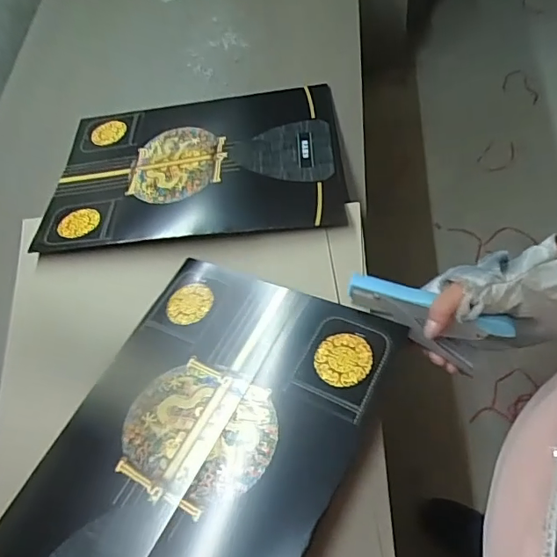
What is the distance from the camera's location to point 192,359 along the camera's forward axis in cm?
52.3

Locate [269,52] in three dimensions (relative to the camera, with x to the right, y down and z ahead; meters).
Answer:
(-0.015, -0.377, 0.841)

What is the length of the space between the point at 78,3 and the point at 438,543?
1292mm

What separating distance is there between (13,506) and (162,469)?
16.5 centimetres

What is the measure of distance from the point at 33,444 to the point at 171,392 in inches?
6.39

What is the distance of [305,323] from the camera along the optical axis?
19.92 inches

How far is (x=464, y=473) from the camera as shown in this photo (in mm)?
1252

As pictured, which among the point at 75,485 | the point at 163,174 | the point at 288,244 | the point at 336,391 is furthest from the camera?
the point at 163,174

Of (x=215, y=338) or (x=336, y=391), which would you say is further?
(x=215, y=338)

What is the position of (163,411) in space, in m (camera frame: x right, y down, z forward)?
(-0.113, 0.131, 0.496)

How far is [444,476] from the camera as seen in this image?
1254 mm

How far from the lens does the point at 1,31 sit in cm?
115.8

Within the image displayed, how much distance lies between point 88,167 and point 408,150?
129.5cm

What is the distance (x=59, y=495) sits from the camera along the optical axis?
0.503m

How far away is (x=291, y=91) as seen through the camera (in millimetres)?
775

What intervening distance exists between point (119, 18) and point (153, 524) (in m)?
0.869

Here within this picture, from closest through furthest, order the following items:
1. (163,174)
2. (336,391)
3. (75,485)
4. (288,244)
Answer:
1. (336,391)
2. (75,485)
3. (288,244)
4. (163,174)

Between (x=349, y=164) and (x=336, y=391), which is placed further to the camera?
(x=349, y=164)

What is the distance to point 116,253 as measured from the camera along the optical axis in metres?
0.620

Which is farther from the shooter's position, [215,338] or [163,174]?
[163,174]

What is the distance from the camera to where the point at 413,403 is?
129.4 cm

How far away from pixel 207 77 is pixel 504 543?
745 mm

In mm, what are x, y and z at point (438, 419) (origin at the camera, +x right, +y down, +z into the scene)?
(410, 361, 1292)
